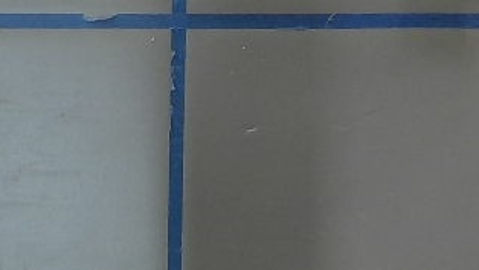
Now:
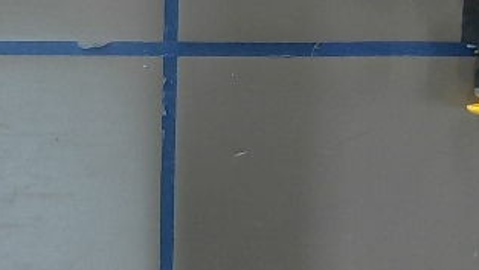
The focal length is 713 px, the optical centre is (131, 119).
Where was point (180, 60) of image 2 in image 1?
[190, 33]
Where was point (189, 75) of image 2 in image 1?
[199, 49]
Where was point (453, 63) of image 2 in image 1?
[478, 36]
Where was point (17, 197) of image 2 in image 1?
[21, 175]
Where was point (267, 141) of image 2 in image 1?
[280, 117]
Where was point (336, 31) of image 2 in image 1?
[352, 2]
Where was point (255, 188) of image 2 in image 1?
[267, 166]
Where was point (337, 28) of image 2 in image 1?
out of view
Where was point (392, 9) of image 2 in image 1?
out of view
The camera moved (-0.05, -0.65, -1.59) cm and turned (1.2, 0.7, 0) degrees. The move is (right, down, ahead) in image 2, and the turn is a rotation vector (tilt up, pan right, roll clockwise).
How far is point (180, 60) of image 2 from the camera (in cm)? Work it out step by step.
Same point in image 1: (190, 33)
Lens distortion: small
Without the rotation = (190, 33) rotated by (-1.2, -0.7, 0) degrees = (181, 48)
Disparity in y = 48 − 60 = -12 px
Pixels from centre = 48 − 119 = -71 px
Depth = (focal length × move down − pixels from centre × move ahead) / disparity = (713 × (-0.65) − (-71) × (-1.59)) / (-12) = (-463.45 − 112.89) / (-12) = -576.34 / (-12) = 48.0 cm
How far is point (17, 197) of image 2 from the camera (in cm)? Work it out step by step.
Same point in image 1: (21, 175)
Lens distortion: small
Without the rotation = (21, 175) rotated by (-1.2, -0.7, 0) degrees = (12, 190)
Disparity in y = 190 − 197 = -7 px, too small to triangulate
Estimated depth ≈ 50.5 cm
